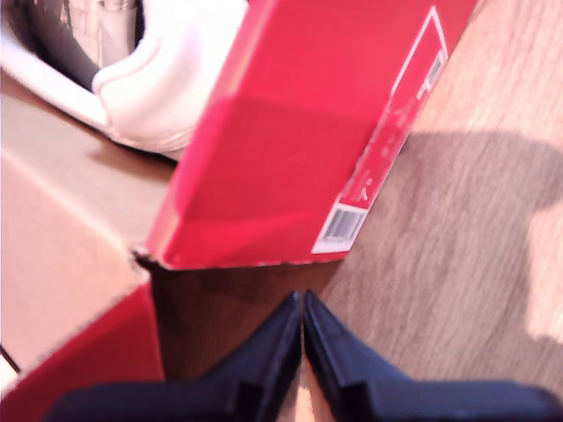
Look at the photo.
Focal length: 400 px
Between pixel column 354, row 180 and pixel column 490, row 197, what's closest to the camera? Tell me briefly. Pixel column 354, row 180, by the look of it.
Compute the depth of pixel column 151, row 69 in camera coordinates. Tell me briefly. That's 11.3cm.
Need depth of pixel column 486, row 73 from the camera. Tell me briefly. Somewhere near 15.4cm.
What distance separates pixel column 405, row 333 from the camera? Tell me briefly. Pixel column 405, row 333 sits about 16.3cm away.
